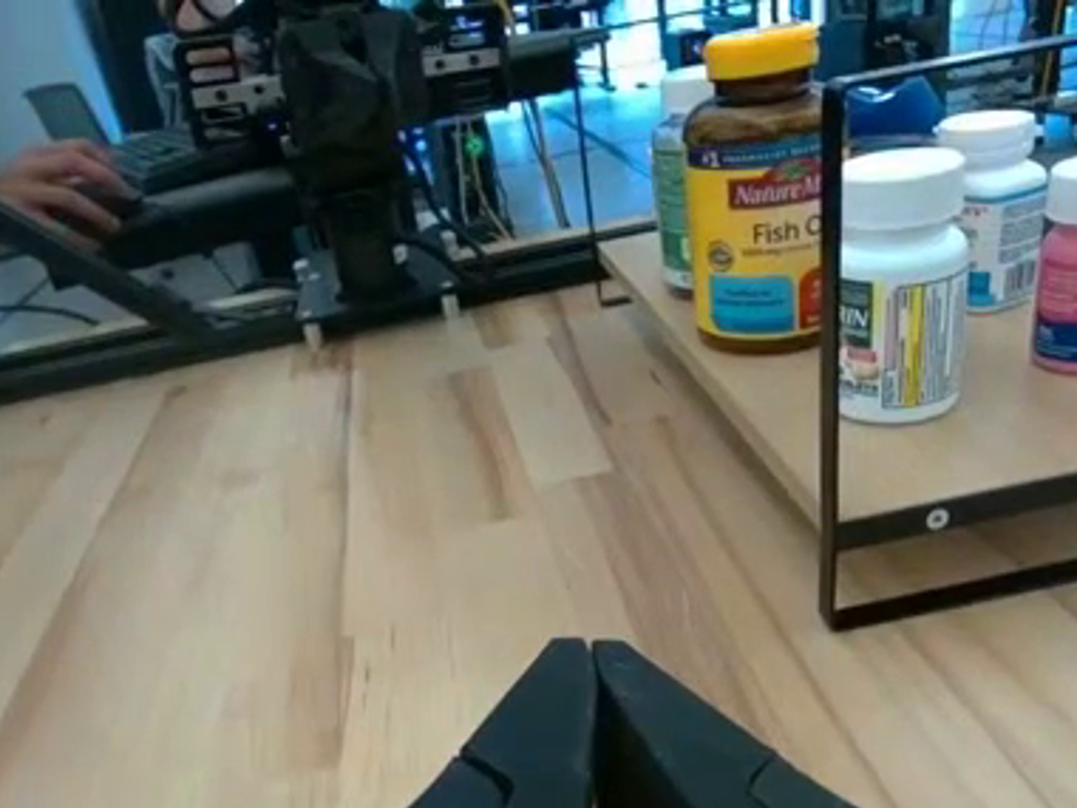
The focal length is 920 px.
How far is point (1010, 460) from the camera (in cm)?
32.3
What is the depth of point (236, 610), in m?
0.406
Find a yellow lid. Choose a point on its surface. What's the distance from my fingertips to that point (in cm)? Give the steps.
Where the fingertips would meet: at (598, 674), depth ≈ 10.9 cm
Yellow lid: at (758, 52), depth ≈ 38.2 cm
Ahead = object depth - fingertip depth = 38.2 - 10.9 = 27.3 cm
Right of the fingertips ≈ 9.4 cm
Down from the fingertips ≈ -21.3 cm
Distance = sqrt(ahead^2 + right^2 + down^2) = sqrt(27.3^2 + 9.4^2 + (-21.3)^2) = 35.9 cm
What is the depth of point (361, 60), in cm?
49.8
